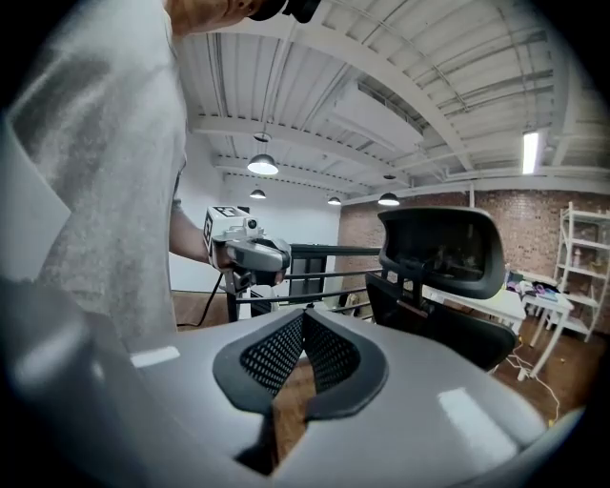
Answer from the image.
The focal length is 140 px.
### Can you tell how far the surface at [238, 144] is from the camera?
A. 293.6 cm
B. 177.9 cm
A

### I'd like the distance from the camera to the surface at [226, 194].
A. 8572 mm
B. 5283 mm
B

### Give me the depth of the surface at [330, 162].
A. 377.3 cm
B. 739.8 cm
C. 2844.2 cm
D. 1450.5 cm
A

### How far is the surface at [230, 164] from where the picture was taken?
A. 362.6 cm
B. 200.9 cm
A

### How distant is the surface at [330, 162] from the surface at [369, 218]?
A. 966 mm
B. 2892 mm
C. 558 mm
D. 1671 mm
B

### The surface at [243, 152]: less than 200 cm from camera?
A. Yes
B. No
B

